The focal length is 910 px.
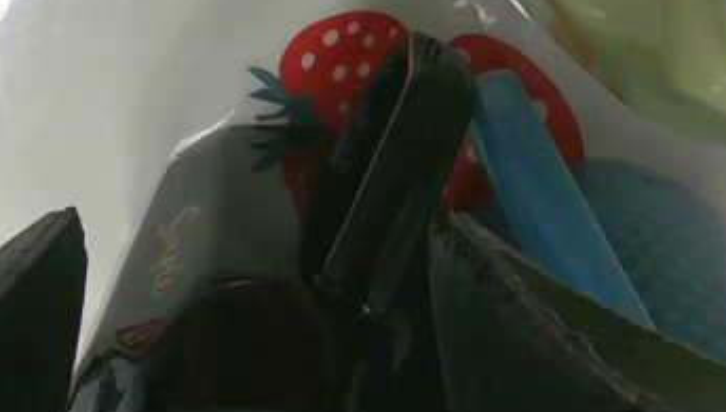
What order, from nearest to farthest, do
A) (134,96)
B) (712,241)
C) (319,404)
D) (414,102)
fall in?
(319,404) → (414,102) → (712,241) → (134,96)

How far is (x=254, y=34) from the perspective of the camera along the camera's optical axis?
0.755ft

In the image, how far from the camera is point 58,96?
0.235 meters

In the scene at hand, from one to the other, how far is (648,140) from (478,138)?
0.068 metres

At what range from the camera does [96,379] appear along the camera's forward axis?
0.166 m

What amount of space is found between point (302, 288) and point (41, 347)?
6.1 centimetres

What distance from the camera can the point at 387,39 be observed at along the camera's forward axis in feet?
0.760

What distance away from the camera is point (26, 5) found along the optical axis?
0.738 ft

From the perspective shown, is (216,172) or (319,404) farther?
(216,172)

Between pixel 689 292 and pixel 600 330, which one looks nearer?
pixel 600 330

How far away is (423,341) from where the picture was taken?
173 mm

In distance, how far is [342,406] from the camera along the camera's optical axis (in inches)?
5.96

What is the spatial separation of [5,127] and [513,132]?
136mm

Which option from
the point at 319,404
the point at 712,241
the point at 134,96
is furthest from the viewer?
the point at 134,96

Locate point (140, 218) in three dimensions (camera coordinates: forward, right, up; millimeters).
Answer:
(250, -62, -3)

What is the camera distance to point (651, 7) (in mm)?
124

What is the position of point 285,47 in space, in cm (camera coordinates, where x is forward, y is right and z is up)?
(23.2, -2.0, 4.1)

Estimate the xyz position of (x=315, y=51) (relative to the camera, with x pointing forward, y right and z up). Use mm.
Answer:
(232, -13, 40)

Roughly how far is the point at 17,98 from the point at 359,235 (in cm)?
11.5

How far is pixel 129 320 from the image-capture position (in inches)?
6.85

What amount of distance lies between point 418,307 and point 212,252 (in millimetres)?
42

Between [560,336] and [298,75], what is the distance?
0.497 ft
